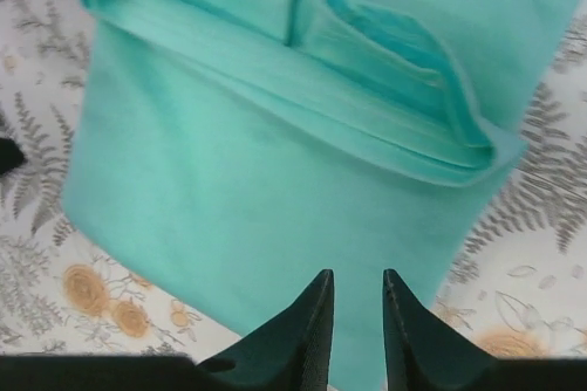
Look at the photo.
Follow the gripper's pointing line: does it get within 1 cm of the teal cloth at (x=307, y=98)? (yes/no)
Answer: no
The teal cloth — depth?
Answer: approx. 21.2 cm
